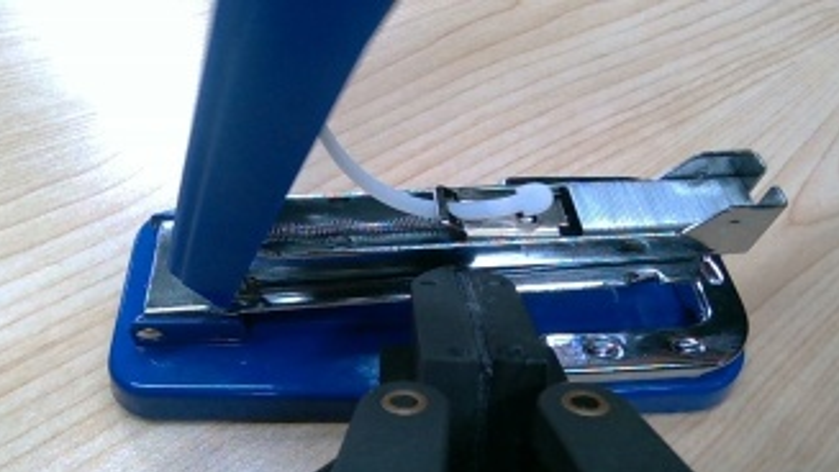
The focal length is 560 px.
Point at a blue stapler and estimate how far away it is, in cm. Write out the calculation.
Position in the image: (265, 309)
Edge pixels: (175, 210), (781, 210)
Apparent size = 781 - 175 = 606 px
True size ≈ 11.1 cm
Distance from the camera = focal length · true size / apparent size = 560 · 11.1 / 606 = 10.3 cm
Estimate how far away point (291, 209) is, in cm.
10.8
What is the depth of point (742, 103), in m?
0.189
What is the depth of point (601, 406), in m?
0.070
